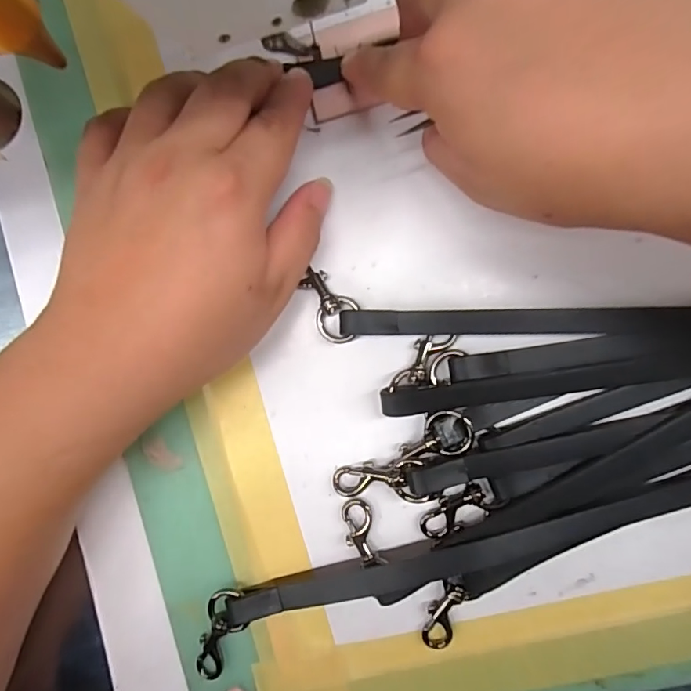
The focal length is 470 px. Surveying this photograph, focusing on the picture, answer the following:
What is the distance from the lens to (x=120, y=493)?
0.809ft

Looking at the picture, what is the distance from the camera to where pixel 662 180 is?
0.135 meters

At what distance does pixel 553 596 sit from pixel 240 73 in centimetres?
28.3

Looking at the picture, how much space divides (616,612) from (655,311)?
149mm

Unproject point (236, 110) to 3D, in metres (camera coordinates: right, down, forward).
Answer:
(-0.044, -0.095, 0.188)

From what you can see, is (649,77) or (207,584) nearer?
(649,77)

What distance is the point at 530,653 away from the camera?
0.770ft

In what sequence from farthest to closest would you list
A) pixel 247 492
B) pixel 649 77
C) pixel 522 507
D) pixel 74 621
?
pixel 74 621 → pixel 247 492 → pixel 522 507 → pixel 649 77

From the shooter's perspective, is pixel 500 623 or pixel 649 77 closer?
pixel 649 77

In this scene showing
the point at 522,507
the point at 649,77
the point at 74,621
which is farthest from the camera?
the point at 74,621

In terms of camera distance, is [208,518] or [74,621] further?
[74,621]

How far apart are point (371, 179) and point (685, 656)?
0.280m

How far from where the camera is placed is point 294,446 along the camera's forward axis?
0.242 metres

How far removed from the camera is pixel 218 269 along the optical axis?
6.96 inches

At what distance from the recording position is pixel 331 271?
0.237 m

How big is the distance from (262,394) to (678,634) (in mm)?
236

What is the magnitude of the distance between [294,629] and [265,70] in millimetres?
272

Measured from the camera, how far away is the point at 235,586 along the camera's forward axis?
24.1 centimetres

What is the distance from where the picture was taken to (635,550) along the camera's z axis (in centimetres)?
23.2

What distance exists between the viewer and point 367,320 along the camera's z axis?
9.10 inches

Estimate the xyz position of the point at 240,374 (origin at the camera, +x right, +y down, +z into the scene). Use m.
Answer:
(-0.054, 0.015, 0.241)

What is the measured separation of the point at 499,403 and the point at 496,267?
67mm

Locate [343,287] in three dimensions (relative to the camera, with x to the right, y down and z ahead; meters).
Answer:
(-0.001, -0.029, 0.237)
